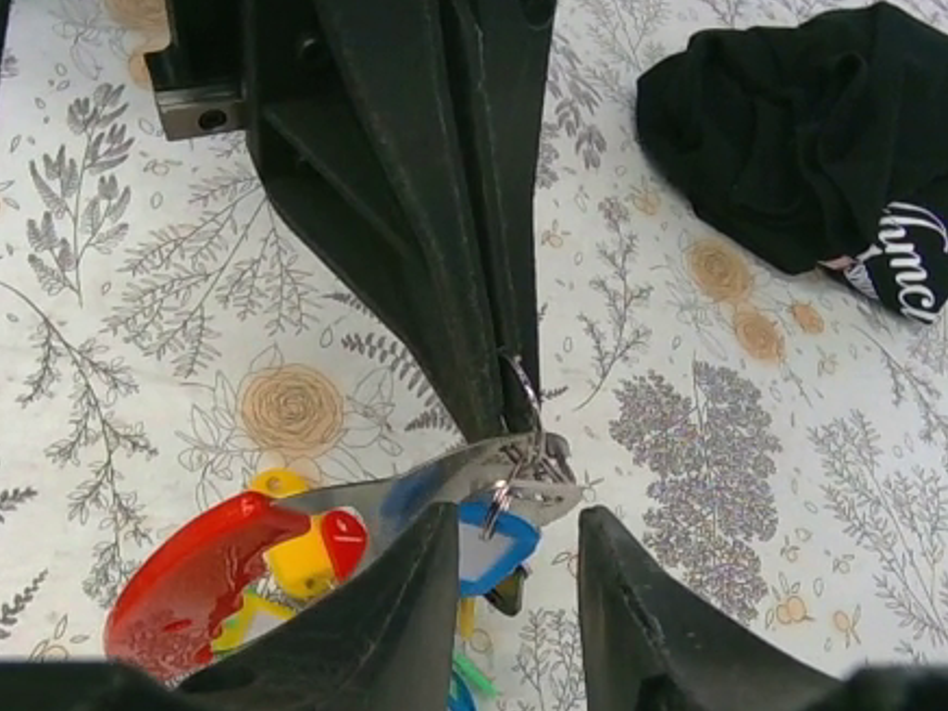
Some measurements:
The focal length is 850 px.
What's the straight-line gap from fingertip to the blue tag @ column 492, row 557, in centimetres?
3.8 cm
